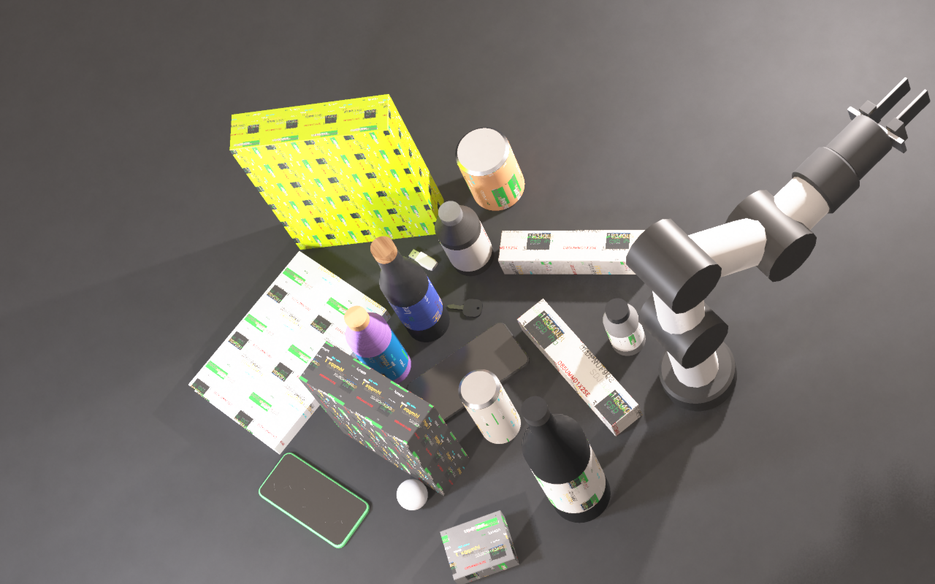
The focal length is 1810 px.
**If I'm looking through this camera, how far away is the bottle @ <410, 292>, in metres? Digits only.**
2.29

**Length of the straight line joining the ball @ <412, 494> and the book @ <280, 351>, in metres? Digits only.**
0.29

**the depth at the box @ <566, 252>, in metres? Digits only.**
2.38

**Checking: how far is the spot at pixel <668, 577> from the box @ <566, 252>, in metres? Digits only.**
0.45

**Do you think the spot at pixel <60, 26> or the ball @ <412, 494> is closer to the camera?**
ball @ <412, 494>

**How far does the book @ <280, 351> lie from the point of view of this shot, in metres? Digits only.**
2.44

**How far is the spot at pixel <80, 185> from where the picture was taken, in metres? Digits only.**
2.66

